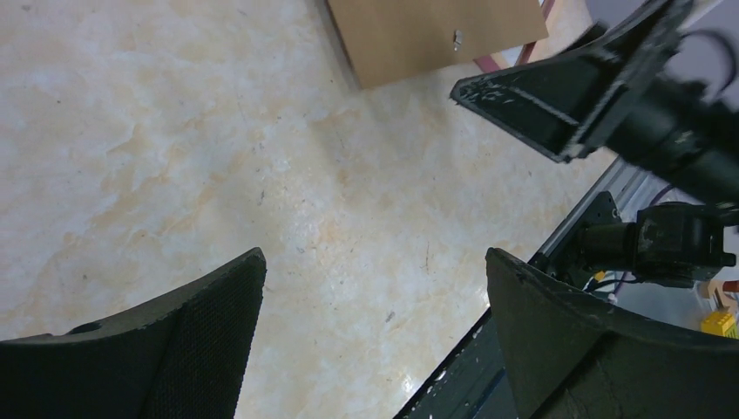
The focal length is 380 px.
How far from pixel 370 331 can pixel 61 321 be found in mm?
218

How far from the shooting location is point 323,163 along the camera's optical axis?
0.32m

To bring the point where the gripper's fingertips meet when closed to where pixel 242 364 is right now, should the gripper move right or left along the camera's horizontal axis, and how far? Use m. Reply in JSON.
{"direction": "left", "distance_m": 0.044}

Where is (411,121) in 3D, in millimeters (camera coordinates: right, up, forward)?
(36, 87, 375)

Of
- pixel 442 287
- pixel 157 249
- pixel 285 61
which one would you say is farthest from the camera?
pixel 442 287

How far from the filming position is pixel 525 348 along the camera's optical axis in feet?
0.36

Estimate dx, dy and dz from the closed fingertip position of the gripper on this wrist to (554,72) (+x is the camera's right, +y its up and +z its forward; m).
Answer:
(0.107, 0.101, 0.074)

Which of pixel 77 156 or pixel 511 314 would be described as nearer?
pixel 511 314

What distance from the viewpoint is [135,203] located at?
9.65 inches

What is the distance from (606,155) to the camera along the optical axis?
0.58m

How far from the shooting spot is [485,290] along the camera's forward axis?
41.5 cm

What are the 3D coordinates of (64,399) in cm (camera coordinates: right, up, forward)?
(-4.7, -2.9, 5.6)

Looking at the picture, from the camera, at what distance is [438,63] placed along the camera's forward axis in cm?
38.2

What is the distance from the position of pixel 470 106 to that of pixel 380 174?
12.6cm

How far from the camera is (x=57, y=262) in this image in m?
0.22

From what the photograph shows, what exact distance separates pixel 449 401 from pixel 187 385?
1.131 ft

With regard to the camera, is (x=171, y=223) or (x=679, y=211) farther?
(x=679, y=211)

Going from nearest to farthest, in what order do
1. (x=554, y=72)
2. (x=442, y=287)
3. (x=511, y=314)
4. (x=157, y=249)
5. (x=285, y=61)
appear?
(x=511, y=314) < (x=554, y=72) < (x=157, y=249) < (x=285, y=61) < (x=442, y=287)

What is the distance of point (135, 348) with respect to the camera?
68 mm

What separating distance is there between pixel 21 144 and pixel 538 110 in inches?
12.17

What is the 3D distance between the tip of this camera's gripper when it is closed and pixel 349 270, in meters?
0.18

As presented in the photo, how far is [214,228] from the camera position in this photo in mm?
270

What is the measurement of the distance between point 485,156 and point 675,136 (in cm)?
20.1

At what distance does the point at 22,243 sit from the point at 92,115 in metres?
0.09

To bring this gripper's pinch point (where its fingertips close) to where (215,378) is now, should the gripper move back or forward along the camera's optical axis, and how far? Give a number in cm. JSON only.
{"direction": "back", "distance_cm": 4.8}

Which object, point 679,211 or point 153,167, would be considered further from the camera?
point 679,211

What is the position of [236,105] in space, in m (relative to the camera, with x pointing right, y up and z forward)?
(-0.105, 0.079, 0.284)
